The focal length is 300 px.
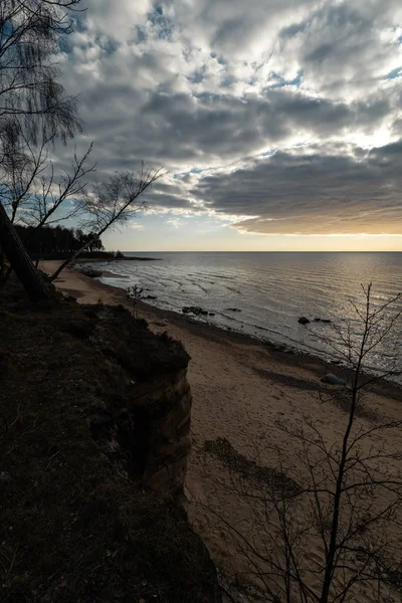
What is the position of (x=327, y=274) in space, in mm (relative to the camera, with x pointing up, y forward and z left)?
(6349, 71750, -30069)

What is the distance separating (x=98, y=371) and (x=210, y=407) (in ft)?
21.8

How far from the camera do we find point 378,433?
10.9 meters

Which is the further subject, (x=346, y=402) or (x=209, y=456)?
(x=346, y=402)

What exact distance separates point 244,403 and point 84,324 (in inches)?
297

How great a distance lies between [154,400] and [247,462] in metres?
4.02

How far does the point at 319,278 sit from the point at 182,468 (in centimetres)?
6333

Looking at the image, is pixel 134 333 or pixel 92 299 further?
pixel 92 299

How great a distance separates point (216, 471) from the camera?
792 centimetres

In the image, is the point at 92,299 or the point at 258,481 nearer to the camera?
the point at 258,481

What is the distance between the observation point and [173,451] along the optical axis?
6.06 m

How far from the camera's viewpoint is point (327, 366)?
18.5 metres

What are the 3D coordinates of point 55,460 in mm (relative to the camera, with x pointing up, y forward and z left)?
(-2006, 3791, 1829)

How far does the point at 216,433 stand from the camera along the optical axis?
9.73 metres

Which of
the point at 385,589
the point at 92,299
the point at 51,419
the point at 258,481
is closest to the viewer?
the point at 51,419

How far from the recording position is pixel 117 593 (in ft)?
8.41

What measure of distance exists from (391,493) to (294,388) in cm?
685

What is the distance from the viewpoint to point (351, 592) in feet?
17.3

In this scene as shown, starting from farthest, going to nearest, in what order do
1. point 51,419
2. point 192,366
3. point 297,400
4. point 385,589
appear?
point 192,366, point 297,400, point 385,589, point 51,419

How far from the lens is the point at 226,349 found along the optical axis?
795 inches

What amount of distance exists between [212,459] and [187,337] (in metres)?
13.6

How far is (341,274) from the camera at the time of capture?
237 ft

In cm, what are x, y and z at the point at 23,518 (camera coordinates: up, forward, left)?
(-219, 304, 179)
